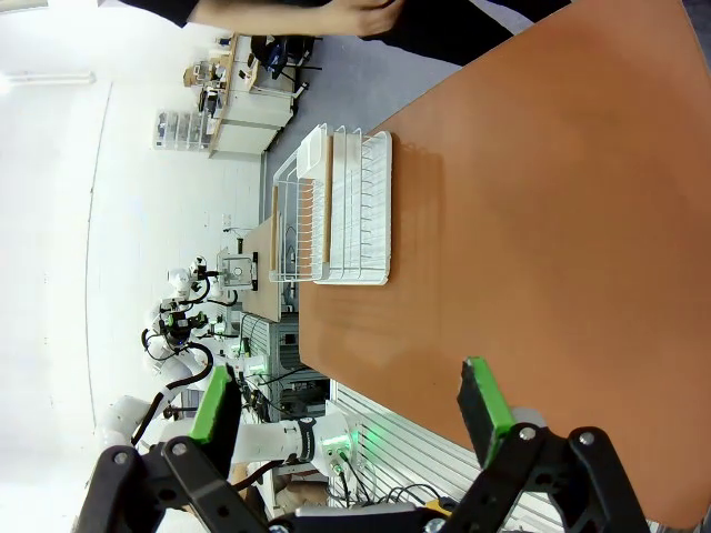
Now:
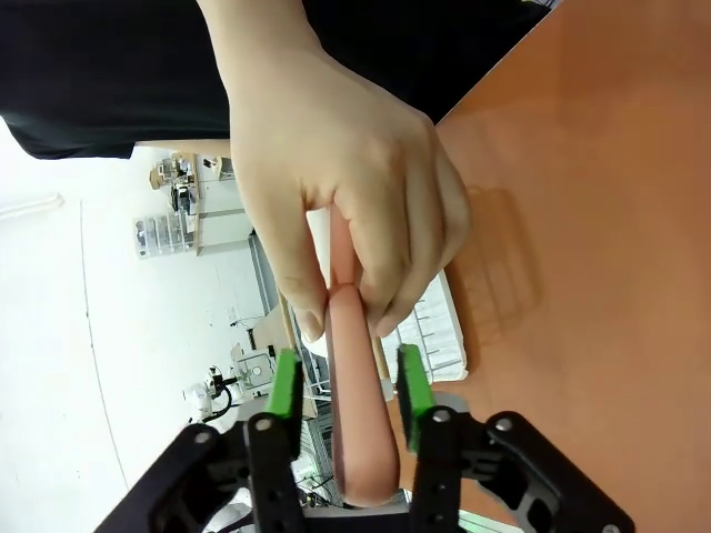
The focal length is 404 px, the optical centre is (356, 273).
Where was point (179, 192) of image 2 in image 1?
[208, 95]
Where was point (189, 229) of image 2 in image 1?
[208, 131]
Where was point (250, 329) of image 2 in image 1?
[241, 238]
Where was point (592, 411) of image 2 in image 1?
[455, 320]
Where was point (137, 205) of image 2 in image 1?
[165, 98]
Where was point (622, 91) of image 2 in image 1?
[521, 110]
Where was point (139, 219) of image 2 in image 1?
[164, 111]
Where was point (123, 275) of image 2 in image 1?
[135, 161]
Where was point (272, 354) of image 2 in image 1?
[255, 260]
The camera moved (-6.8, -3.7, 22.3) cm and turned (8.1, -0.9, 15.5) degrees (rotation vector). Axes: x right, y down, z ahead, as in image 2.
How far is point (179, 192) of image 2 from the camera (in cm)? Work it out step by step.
Match in image 1: (208, 95)
Lens distortion: too large to triangulate
Depth ≈ 469.7 cm
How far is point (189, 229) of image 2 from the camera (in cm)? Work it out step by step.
Match in image 1: (208, 131)
Lens distortion: too large to triangulate
Depth ≈ 531.2 cm
